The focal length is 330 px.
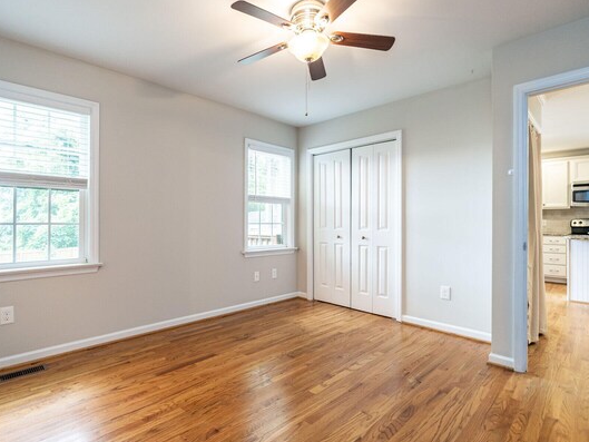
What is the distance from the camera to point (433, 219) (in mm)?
3625

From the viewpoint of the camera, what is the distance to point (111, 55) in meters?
2.70

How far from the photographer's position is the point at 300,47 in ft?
6.63

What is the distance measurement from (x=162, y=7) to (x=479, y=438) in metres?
3.17

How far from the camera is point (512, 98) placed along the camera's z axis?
2622 mm

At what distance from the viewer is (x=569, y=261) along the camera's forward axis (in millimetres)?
5105

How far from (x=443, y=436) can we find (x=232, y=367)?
1497 mm

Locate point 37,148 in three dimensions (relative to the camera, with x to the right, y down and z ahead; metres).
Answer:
(-2.11, -0.59, 2.59)

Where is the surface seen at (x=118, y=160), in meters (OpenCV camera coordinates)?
(-1.69, -0.58, 3.07)

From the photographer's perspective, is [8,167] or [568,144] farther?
[568,144]

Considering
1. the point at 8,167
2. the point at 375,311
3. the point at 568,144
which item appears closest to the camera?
the point at 8,167

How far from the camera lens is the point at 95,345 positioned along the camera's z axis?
2.92 metres

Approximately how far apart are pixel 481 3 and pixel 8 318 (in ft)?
13.2

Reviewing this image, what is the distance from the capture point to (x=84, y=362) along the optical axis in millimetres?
2603

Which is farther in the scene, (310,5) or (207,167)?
(207,167)

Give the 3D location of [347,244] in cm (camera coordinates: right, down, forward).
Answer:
(69, 31, 442)

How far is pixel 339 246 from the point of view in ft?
14.8

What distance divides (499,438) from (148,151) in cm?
350

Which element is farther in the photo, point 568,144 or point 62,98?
point 568,144

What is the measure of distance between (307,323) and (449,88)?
9.58 ft

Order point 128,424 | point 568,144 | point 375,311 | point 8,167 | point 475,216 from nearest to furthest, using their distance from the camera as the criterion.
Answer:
point 128,424
point 8,167
point 475,216
point 375,311
point 568,144

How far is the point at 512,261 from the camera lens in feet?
8.65

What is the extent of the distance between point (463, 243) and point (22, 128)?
4084mm
